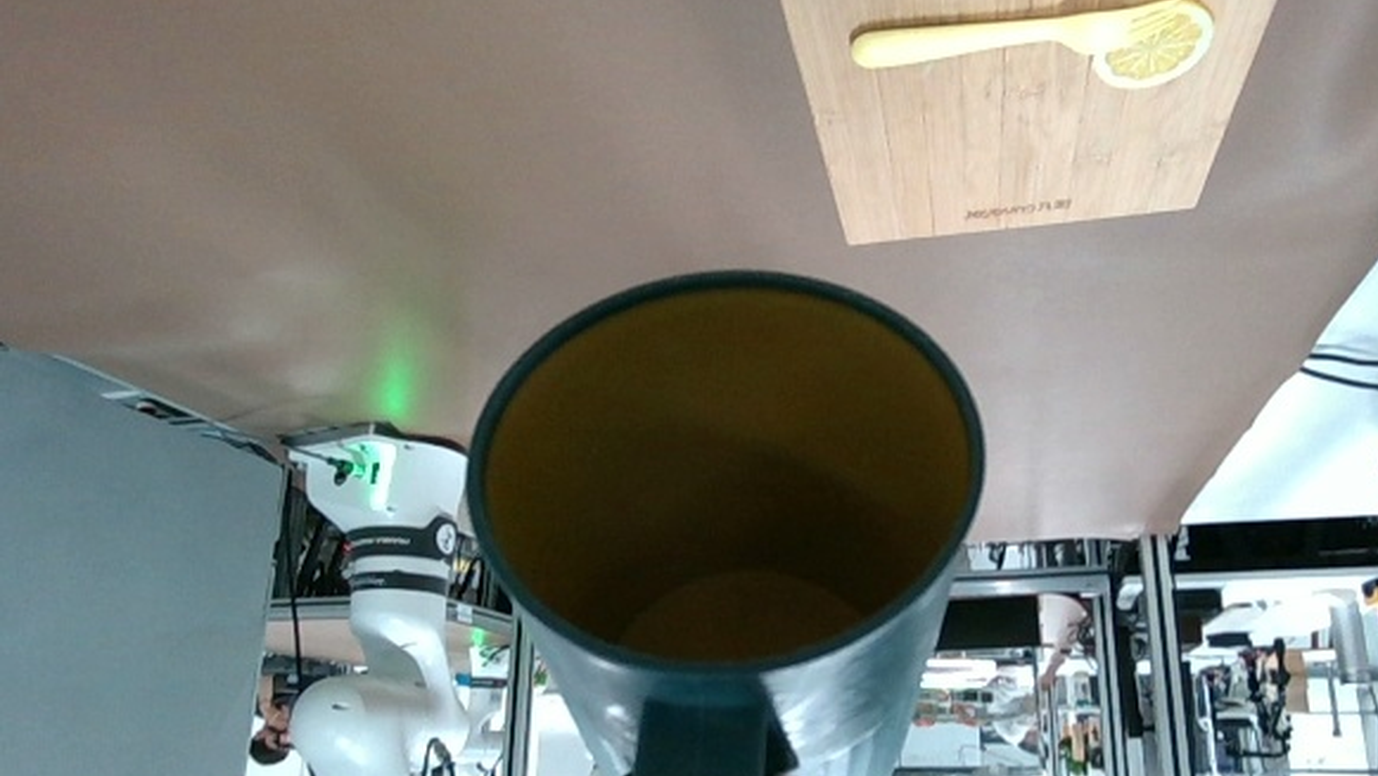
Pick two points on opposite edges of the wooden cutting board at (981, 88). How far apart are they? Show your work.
True size ≈ 24.0 cm
Edges: (807, 88), (1239, 88)
Size in the image = 1239 − 807 = 432 px
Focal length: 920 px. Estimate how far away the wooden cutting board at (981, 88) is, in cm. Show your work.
Depth = focal length × true size / size in the image = 920 × 24.0 / 432 = 51.1 cm
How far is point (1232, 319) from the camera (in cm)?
81.2
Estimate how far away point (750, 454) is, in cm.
21.2
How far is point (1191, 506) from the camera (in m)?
1.443
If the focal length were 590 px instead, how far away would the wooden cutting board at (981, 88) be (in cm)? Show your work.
Depth = focal length × true size / size in the image = 590 × 24.0 / 432 = 32.8 cm
